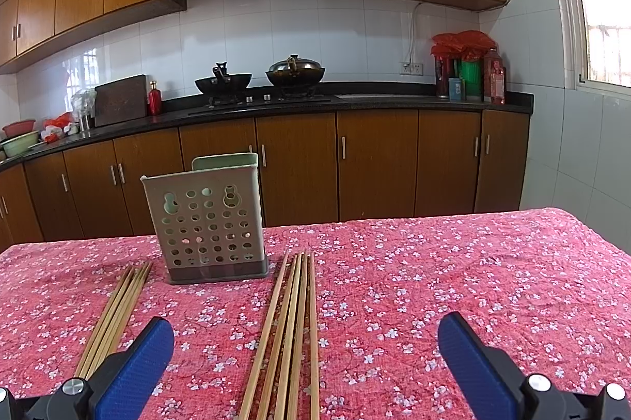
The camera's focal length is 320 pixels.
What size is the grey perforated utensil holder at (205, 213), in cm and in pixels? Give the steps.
Physical size: about 15.6 cm
Edges: (198, 157), (210, 280)
Size in the image = sqrt((210 - 198)^2 + (280 - 157)^2) = 124 px
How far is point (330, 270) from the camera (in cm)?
40.1
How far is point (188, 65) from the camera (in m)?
1.784
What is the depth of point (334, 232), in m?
0.494
